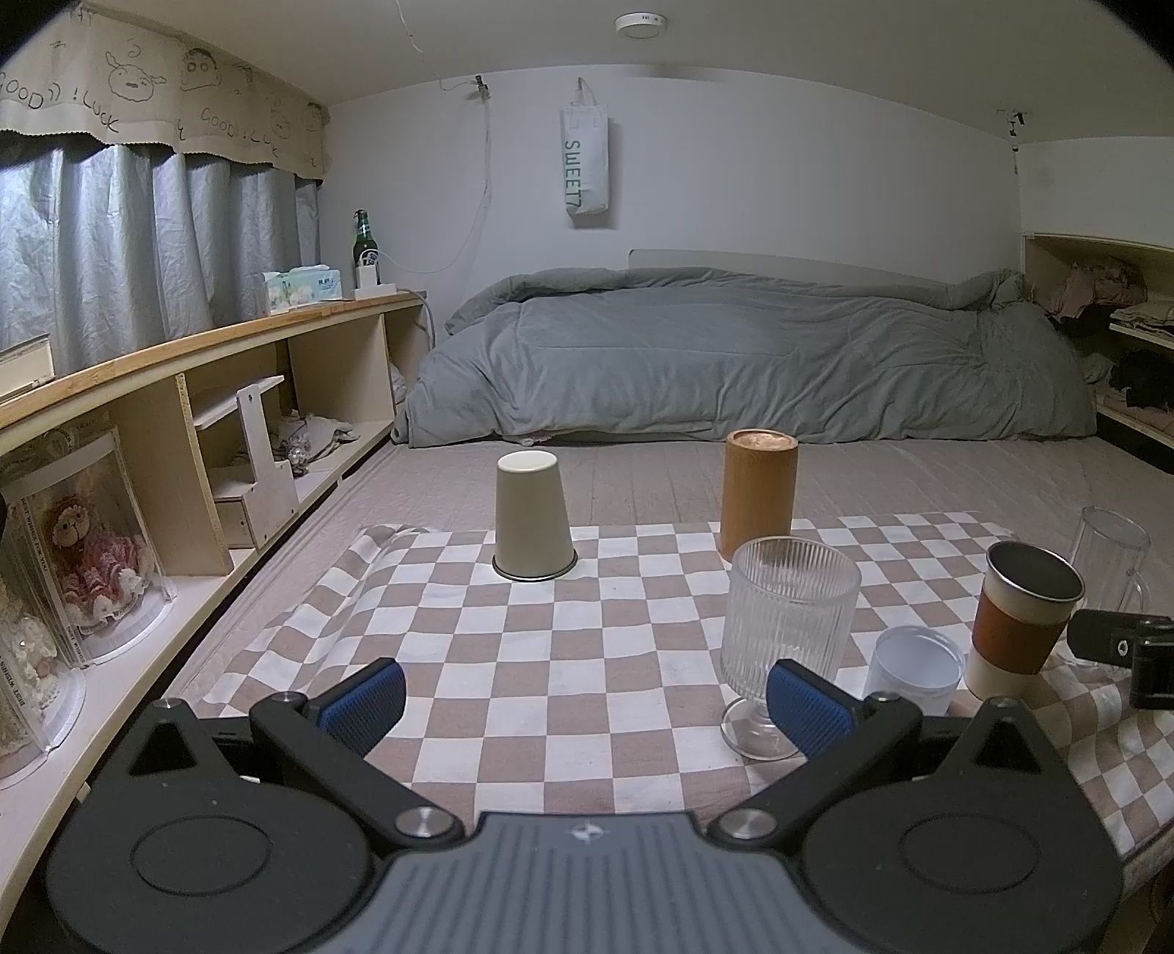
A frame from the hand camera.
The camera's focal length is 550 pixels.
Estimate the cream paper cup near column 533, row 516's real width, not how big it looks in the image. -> Around 6.8 centimeters, I'd say.
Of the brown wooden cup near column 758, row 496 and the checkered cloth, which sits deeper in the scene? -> Probably the brown wooden cup.
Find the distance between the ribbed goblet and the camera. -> Looks like 25.8 centimeters.
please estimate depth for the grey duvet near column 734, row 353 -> Depth: 112.2 centimeters.
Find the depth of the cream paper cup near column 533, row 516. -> About 49.5 centimeters.
